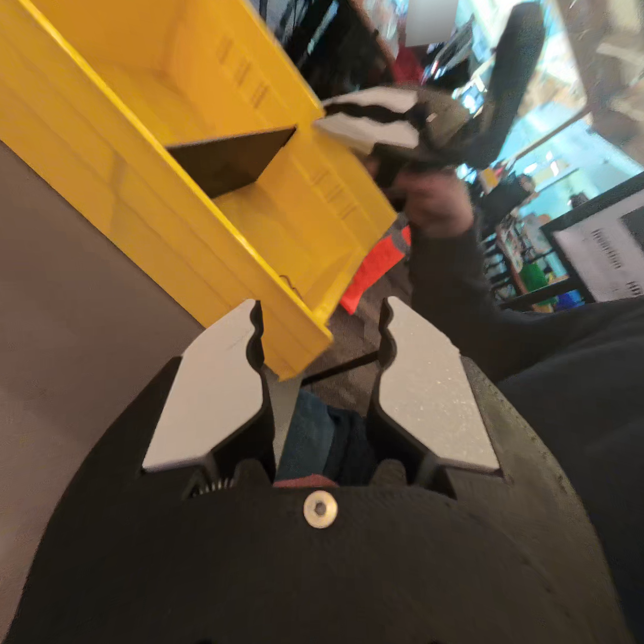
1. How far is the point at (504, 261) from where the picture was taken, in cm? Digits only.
235.2
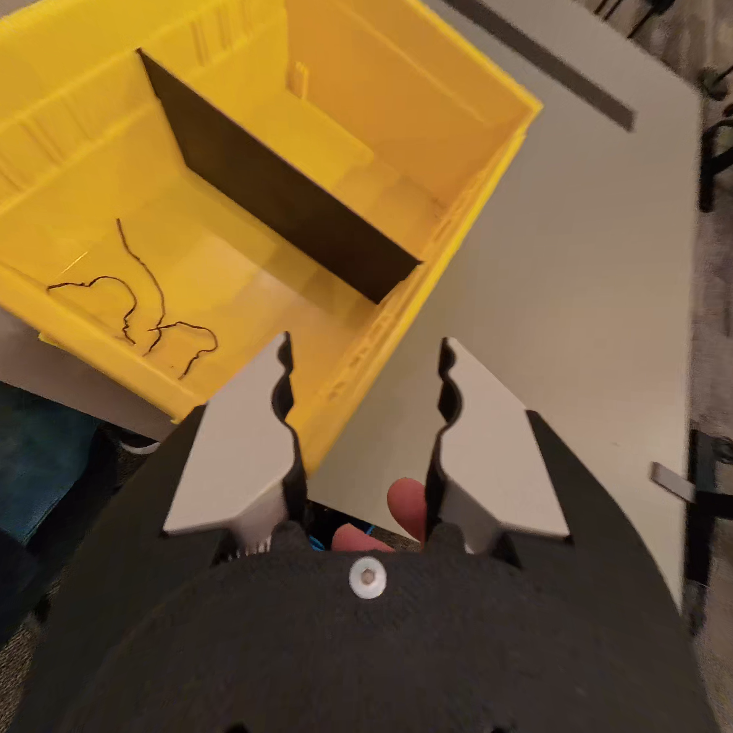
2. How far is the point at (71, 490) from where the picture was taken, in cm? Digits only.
28.7
